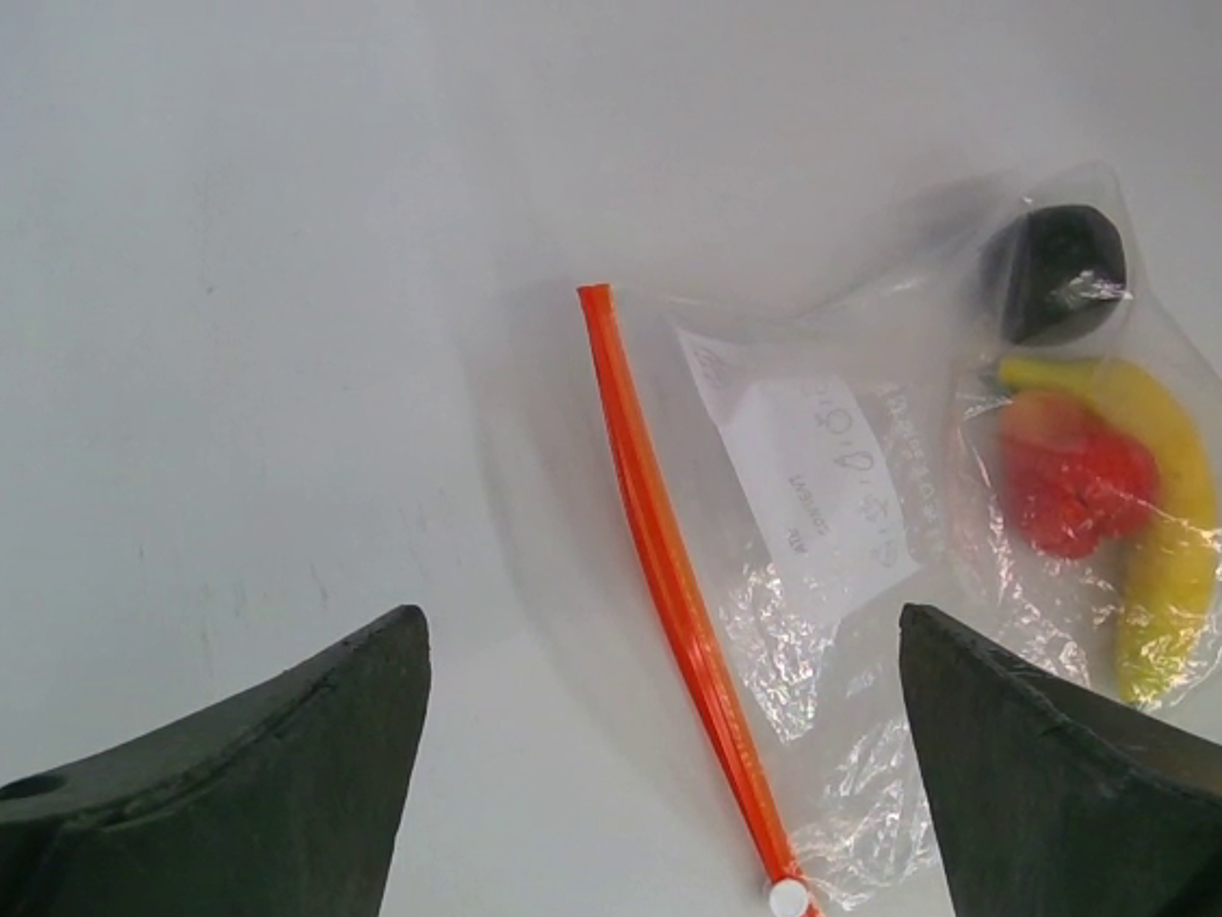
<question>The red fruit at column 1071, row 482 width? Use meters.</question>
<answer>0.069 m</answer>
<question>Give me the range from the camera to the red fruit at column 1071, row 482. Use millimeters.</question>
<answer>342 mm</answer>
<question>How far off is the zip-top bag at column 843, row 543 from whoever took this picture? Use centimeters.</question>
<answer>30.1 cm</answer>
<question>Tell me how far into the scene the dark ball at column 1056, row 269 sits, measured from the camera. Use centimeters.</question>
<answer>35.8 cm</answer>
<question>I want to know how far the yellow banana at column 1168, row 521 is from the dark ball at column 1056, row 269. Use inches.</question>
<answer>4.6 in</answer>
